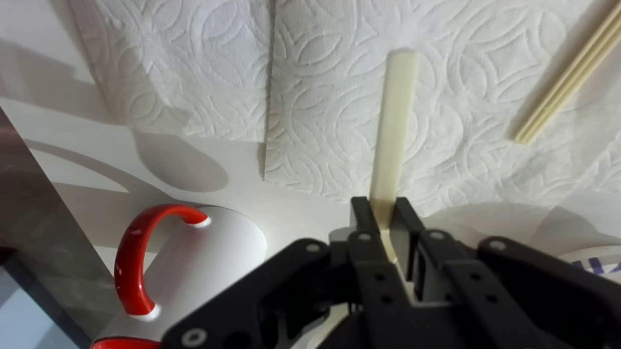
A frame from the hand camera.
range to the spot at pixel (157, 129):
24.0 centimetres.
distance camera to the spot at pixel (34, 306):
192.0 centimetres.
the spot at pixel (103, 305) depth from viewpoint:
225.3 centimetres.
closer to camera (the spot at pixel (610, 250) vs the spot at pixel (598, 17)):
The spot at pixel (598, 17).
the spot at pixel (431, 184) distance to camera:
23.2 centimetres.
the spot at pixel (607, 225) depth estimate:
23.2 centimetres.
